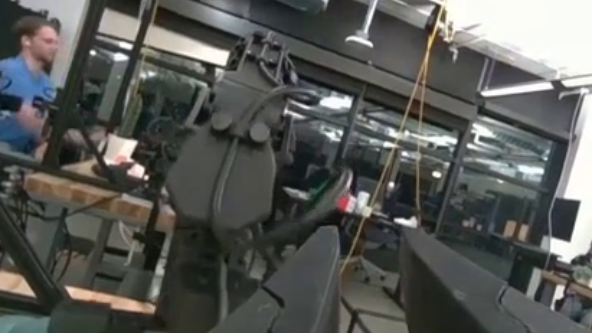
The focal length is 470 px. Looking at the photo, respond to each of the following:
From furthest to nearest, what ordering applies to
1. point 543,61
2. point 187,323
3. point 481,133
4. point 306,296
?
point 481,133
point 543,61
point 187,323
point 306,296

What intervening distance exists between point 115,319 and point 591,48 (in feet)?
15.316

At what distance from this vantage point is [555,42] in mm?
4093

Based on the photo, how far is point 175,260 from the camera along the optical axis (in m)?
0.335

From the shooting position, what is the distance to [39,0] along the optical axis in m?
3.542

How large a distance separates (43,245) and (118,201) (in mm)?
280

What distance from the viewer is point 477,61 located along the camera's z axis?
499.3 cm

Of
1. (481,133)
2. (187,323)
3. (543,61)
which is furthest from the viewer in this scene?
(481,133)

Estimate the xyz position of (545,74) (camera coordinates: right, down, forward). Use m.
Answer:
(2.553, -0.947, 4.559)

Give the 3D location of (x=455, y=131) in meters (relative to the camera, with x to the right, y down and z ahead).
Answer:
(1.755, -0.381, 4.987)

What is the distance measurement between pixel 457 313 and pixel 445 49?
5.315 meters

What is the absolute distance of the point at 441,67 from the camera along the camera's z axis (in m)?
4.961

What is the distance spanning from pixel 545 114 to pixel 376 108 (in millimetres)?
1977

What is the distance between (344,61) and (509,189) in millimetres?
2322

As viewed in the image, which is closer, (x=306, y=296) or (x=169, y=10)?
(x=306, y=296)

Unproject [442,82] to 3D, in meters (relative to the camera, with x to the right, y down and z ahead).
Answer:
(1.604, -0.912, 4.964)

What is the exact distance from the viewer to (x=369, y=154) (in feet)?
16.151

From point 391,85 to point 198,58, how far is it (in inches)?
78.40

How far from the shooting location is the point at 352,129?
4899mm

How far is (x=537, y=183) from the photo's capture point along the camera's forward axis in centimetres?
508.6

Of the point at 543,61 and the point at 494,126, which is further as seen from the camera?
the point at 494,126

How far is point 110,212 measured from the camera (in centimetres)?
160.8
